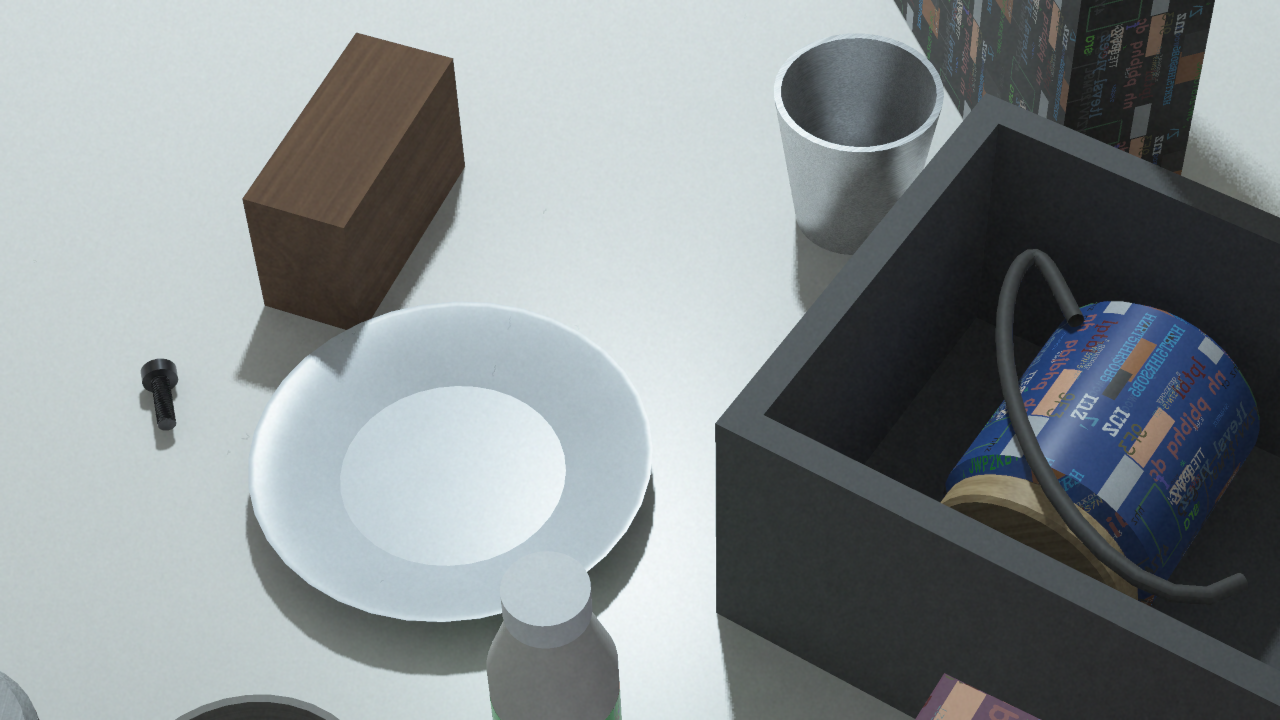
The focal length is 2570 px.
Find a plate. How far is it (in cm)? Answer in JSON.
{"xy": [447, 457], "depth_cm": 106.1}
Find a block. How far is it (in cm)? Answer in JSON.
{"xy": [356, 182], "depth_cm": 107.5}
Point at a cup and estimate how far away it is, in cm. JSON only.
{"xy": [854, 112], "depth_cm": 113.9}
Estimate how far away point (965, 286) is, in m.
1.07
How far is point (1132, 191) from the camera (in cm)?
99.6
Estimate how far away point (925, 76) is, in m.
1.10
